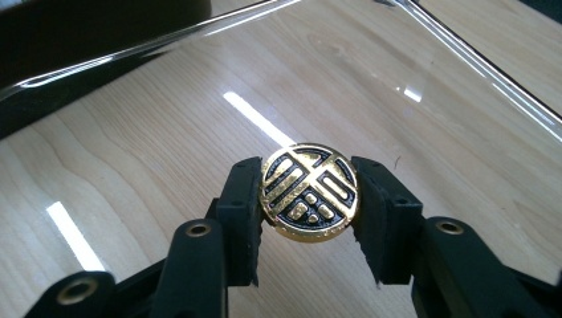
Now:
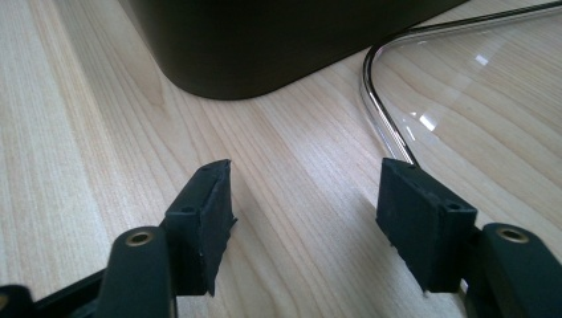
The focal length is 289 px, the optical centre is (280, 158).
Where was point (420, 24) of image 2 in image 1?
[99, 89]
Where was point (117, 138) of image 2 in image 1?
out of view
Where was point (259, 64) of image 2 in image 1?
out of view
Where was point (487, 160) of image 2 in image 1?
[93, 227]
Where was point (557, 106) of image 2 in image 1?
[175, 166]
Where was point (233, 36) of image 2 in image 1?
out of view
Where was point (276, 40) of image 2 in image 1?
out of view
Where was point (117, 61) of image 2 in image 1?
out of view
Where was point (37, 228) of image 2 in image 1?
out of view
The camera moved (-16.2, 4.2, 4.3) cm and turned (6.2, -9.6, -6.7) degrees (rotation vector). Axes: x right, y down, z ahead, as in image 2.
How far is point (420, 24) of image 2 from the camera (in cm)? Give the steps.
In image 1: (99, 89)
Lens distortion: small
Corrected for the turn = (99, 89) rotated by (-6.2, 9.6, 6.7) degrees = (170, 110)
Parallax in x = 170 − 420 = -250 px
Pixels from centre = 170 − 280 = -110 px
Depth = (focal length × move right − pixels from centre × move ahead) ÷ parallax = (289 × (-16.2) − (-110) × 4.3) ÷ (-250) = (-4681.8 − (-473)) ÷ (-250) = -4208.8 ÷ (-250) = 16.8 cm
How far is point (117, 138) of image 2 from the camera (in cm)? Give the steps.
In image 1: out of view, so can't triangulate
Depth by eye ≈ 12.7 cm
